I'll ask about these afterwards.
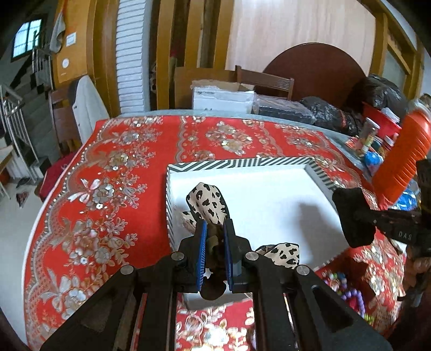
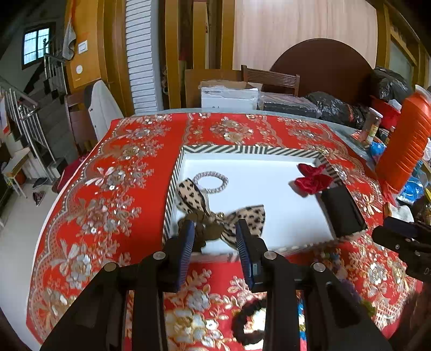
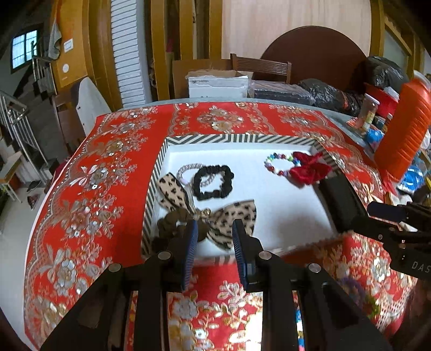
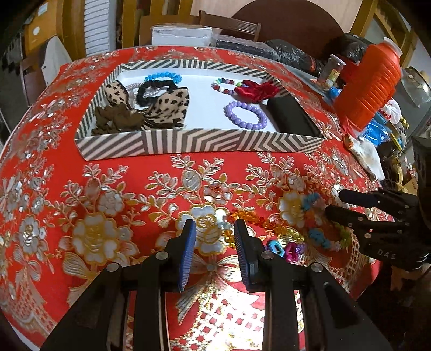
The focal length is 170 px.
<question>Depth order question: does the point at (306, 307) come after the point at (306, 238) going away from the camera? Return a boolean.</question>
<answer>false</answer>
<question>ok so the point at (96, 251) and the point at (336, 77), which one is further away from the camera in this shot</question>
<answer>the point at (336, 77)</answer>
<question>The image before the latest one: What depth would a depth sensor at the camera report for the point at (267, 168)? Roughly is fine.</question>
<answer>297 millimeters</answer>
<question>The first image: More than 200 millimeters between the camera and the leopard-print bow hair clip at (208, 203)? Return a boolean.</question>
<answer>false</answer>
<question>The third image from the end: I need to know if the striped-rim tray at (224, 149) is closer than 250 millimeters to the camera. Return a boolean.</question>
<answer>false</answer>
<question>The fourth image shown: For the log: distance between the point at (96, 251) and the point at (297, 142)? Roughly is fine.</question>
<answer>262 millimeters</answer>
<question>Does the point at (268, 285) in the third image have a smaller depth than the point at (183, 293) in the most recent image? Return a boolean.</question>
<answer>true</answer>
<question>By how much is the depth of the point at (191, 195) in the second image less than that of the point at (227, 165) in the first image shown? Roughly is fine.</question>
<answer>65 millimeters</answer>
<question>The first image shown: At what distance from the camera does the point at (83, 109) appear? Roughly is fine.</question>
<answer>686 millimeters</answer>
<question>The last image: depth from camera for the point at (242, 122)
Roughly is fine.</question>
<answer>224 millimeters</answer>
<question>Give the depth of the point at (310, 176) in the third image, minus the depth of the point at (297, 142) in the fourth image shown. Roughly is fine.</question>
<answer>57 millimeters</answer>
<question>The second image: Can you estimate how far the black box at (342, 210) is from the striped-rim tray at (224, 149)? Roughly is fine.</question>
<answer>265 millimeters</answer>
